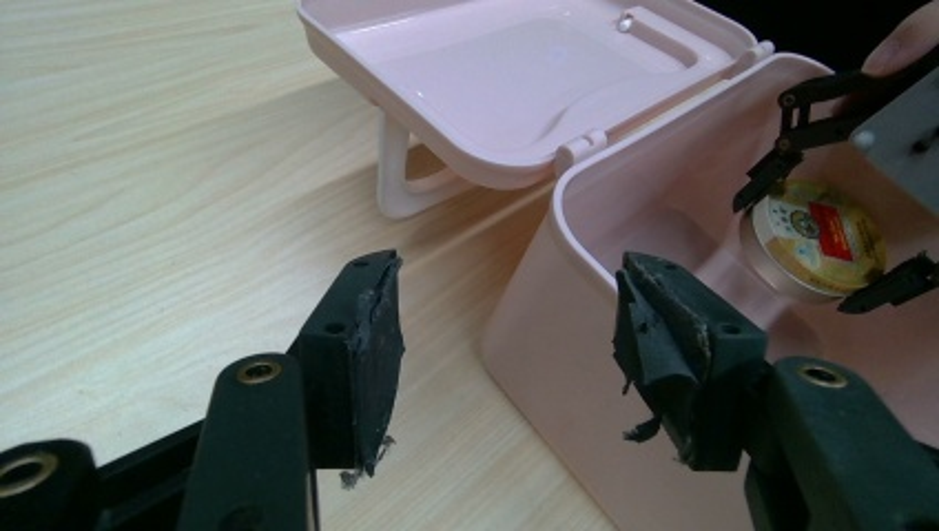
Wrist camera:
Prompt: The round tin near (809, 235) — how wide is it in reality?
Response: Approximately 6.3cm.

